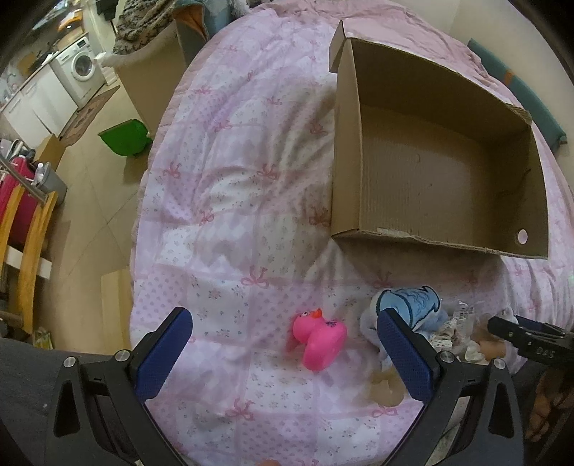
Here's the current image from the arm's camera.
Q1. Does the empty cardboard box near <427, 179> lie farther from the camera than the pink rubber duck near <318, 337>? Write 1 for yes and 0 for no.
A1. 1

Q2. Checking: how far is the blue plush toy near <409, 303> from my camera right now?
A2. about 0.148 m

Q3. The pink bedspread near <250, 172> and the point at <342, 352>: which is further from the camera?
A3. the pink bedspread near <250, 172>

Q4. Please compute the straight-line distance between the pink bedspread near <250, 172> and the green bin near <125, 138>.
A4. about 0.943 m

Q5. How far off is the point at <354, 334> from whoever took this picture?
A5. about 0.184 m

